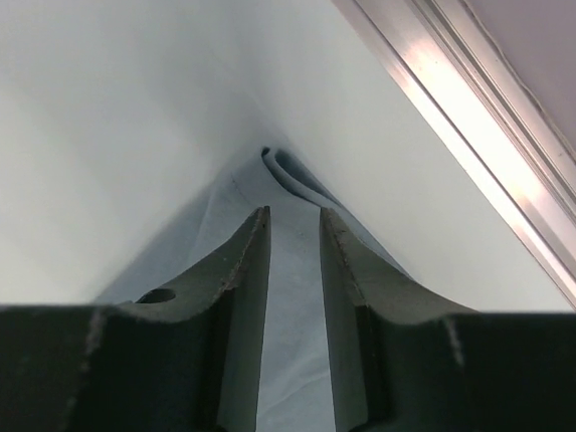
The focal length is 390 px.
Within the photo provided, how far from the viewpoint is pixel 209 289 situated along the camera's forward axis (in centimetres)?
8.0

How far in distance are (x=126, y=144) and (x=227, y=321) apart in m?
0.181

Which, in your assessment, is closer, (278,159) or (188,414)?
(188,414)

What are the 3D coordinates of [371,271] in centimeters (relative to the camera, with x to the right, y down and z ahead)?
(2.0, 1.3, 9.0)

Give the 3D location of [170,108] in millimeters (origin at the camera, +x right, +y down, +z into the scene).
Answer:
(-66, -60, 218)

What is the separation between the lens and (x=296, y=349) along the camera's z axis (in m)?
0.236

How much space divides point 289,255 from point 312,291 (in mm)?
26

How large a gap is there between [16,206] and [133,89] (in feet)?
0.345

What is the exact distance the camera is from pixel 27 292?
24.8cm

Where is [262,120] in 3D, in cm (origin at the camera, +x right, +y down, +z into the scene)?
(-1.4, -5.3, 21.7)

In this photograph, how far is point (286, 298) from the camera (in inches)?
9.02

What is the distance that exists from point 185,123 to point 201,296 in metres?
0.164

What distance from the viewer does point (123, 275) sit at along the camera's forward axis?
239 mm

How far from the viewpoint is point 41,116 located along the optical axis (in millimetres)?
225

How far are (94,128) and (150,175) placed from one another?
42mm

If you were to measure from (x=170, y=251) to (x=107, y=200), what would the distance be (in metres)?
0.048

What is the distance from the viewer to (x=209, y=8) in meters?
0.205

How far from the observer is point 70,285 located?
0.244 meters

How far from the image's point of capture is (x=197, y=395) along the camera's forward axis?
0.063 m

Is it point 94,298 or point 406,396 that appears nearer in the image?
point 406,396
